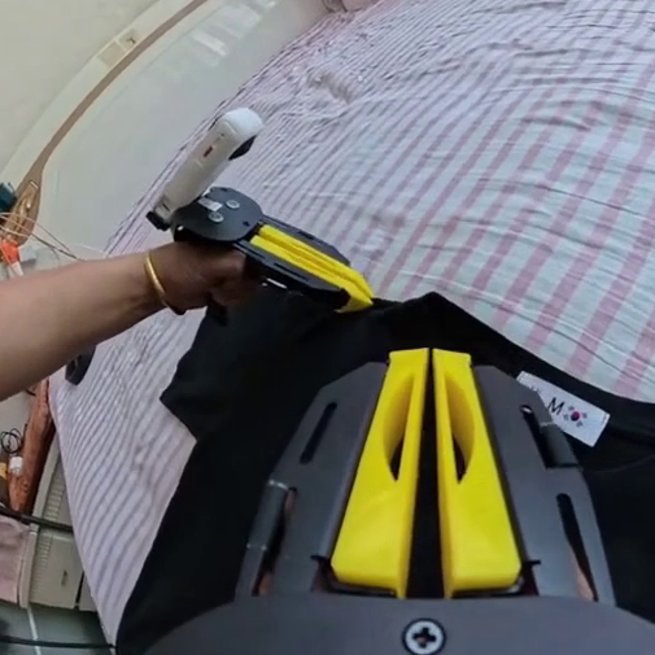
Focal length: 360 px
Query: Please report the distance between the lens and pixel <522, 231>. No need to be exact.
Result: About 27 cm.
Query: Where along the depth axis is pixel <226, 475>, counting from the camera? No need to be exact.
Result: About 35 cm.
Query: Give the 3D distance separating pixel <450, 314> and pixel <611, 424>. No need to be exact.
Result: About 14 cm.
